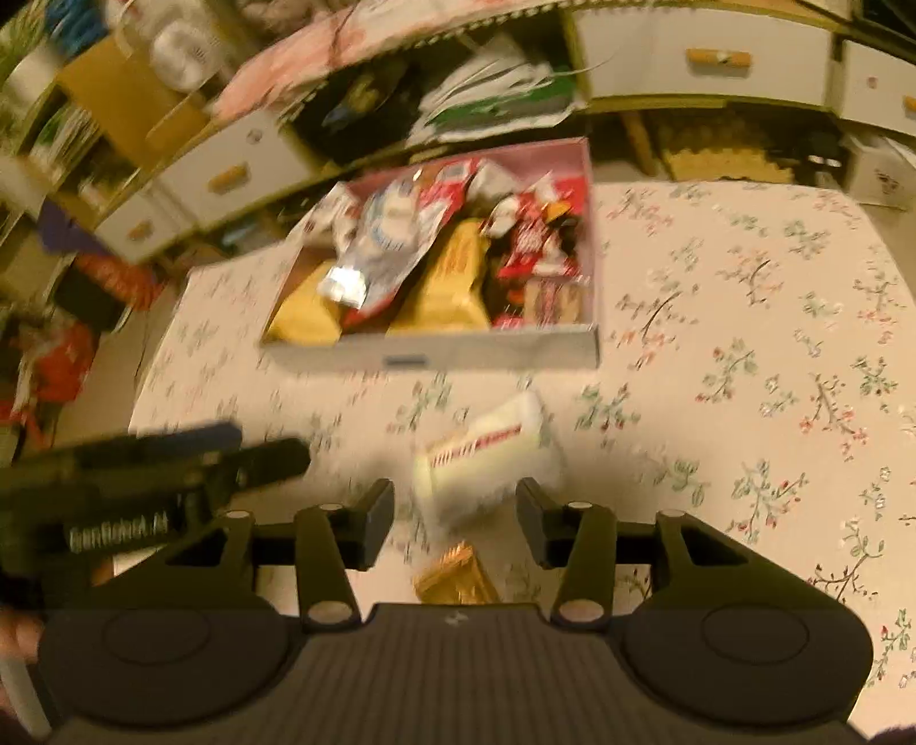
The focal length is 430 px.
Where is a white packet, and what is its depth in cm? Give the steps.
Location: (465, 474)
Opposite edges: (414, 490), (550, 437)
Size in pixels = √((550 - 414)² + (490 - 437)²) = 146 px
Actual size ≈ 8.3 cm
Distance = focal length · actual size / size in pixels = 430 · 8.3 / 146 = 24.4 cm
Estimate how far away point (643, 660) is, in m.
0.043
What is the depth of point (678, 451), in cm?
21.2
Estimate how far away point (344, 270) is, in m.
0.291
